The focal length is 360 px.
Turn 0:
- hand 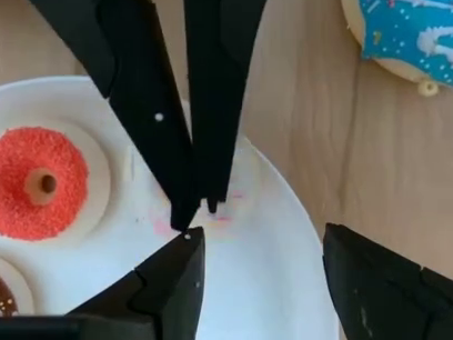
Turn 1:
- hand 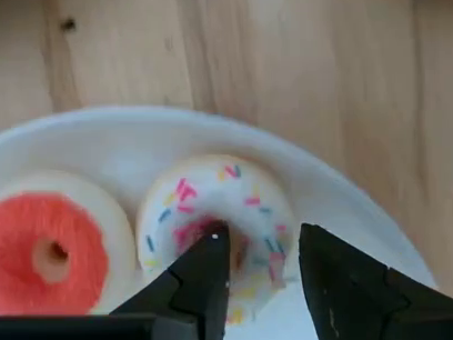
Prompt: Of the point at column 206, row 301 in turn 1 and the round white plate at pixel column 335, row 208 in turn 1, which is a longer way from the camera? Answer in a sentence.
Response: I'd go with the round white plate at pixel column 335, row 208 in turn 1.

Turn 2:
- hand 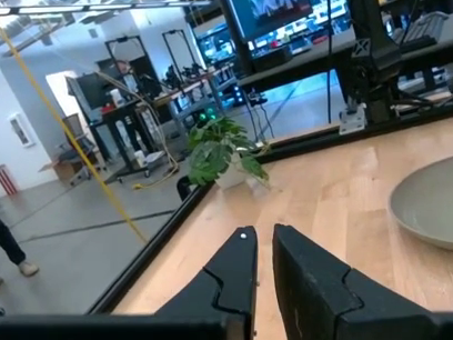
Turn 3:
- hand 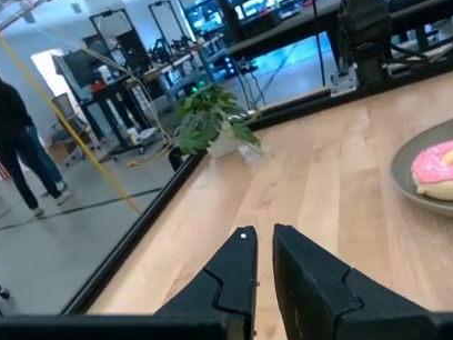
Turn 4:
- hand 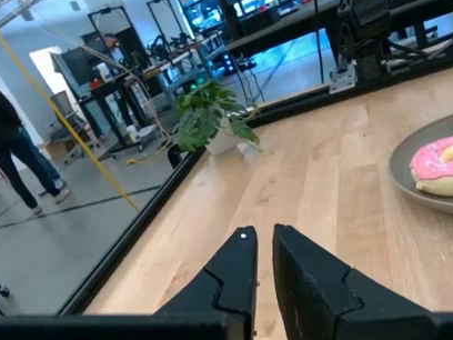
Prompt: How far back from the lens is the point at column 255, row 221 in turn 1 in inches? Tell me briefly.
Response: 4.2 in from the camera.

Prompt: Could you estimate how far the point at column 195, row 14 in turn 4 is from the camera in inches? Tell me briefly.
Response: 178.1 in, roughly.

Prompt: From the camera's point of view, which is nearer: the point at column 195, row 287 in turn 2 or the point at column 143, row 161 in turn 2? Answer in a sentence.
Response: The point at column 195, row 287 in turn 2 is closest.

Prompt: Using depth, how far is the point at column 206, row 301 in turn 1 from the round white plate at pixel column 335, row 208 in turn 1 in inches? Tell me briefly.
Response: Roughly 2.7 in in a straight line.

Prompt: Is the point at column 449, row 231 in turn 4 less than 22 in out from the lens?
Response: Yes.

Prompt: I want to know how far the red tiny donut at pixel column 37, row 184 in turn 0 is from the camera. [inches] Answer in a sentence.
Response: The red tiny donut at pixel column 37, row 184 in turn 0 sits about 5.4 in away.

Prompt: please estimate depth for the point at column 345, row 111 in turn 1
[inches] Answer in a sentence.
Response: I'd say 4.7 in.

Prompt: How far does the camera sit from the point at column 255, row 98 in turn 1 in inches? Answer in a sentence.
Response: The point at column 255, row 98 in turn 1 sits about 4.7 in away.

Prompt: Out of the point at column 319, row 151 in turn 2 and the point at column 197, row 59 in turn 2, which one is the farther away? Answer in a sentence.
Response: The point at column 197, row 59 in turn 2 is further.

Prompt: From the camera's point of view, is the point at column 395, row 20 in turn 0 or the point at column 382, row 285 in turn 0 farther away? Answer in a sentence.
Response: The point at column 395, row 20 in turn 0 is the farther one.

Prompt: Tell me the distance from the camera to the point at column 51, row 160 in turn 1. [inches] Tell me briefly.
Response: Roughly 4.5 in from the viewpoint.

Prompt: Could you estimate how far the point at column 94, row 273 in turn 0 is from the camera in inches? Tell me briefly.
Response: Roughly 6.0 in.

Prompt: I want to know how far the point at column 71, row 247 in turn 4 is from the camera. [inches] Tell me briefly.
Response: 110.3 in from the camera.

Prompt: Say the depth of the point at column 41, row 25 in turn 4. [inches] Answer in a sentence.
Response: It's 183.3 in away.

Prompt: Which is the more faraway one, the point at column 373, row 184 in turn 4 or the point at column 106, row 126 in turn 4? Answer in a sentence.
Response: The point at column 106, row 126 in turn 4 is further away.

